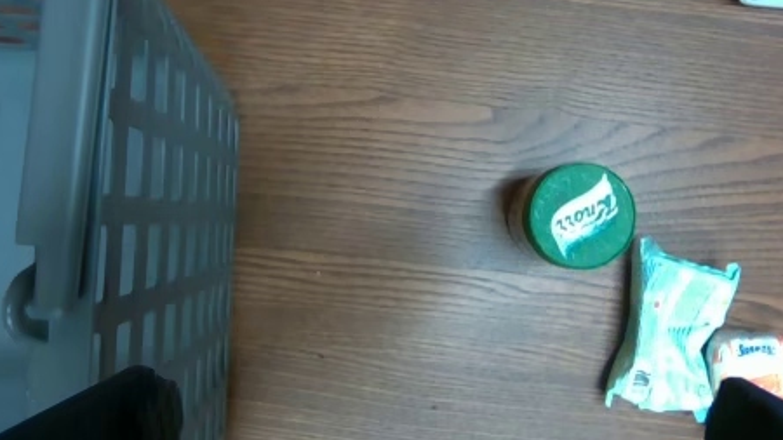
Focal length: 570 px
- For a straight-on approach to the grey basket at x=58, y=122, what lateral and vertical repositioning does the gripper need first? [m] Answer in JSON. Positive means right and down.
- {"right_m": -0.099, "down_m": -0.026}
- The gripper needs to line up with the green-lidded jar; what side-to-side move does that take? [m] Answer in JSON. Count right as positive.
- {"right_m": 0.080}
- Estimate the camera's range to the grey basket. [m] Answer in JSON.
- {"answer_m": 0.148}
